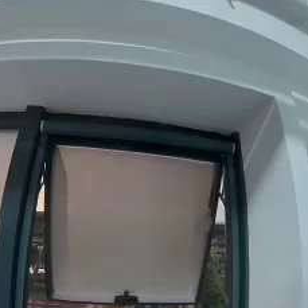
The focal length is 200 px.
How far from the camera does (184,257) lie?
95.9 centimetres

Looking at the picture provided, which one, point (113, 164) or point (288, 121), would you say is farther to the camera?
point (113, 164)

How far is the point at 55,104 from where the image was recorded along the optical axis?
2.743ft

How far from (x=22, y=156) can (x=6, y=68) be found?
33.6cm

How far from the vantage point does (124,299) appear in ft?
2.809

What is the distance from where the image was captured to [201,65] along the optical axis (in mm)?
732

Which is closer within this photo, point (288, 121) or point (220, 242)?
point (288, 121)

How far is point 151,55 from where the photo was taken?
27.55 inches

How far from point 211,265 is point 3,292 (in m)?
0.934

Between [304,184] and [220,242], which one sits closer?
[304,184]

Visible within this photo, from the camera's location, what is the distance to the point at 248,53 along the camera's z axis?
0.769 metres

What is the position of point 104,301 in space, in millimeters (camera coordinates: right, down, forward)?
(-261, 755, 844)

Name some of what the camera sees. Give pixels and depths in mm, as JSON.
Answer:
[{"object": "pale panel", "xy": [125, 222], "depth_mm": 932}, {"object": "small black handle", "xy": [125, 299], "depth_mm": 857}]

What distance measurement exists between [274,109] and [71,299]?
129.2 centimetres

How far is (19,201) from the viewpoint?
25.07 inches

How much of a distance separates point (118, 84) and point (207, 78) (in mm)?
314

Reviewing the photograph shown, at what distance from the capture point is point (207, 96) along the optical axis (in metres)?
0.797

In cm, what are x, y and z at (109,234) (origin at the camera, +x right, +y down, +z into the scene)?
(-21.7, 38.4, 91.0)
